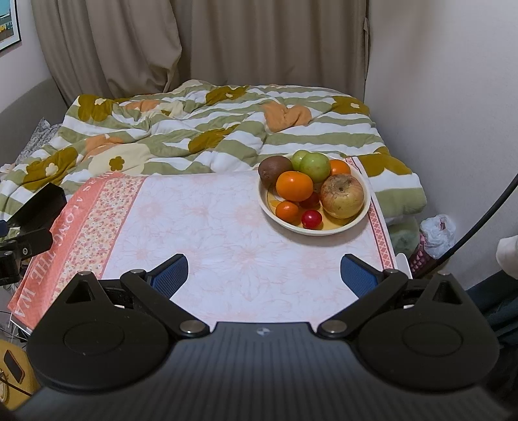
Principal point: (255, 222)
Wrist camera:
Please state where the kiwi is relative to the camera as three numbers (x, y, z) in inches, using axes x right, y down, z forward. -> [0.7, -2.1, 15.8]
